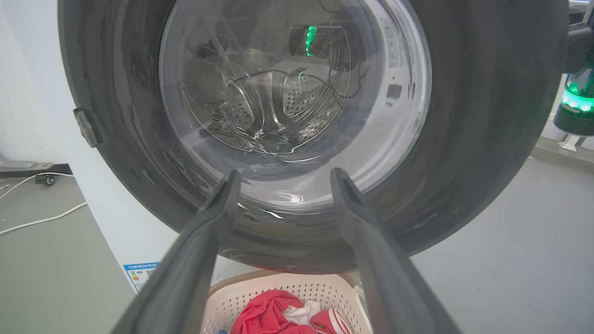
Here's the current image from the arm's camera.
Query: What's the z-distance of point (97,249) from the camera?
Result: 63.2cm.
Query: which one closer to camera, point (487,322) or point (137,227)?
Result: Point (137,227).
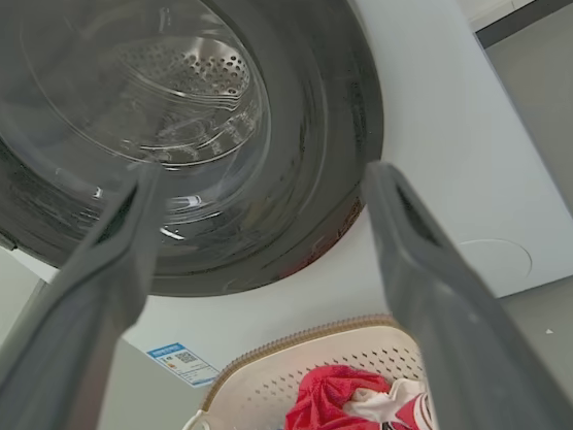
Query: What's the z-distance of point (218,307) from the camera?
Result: 69.1cm.
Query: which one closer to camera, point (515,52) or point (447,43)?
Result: Point (447,43).
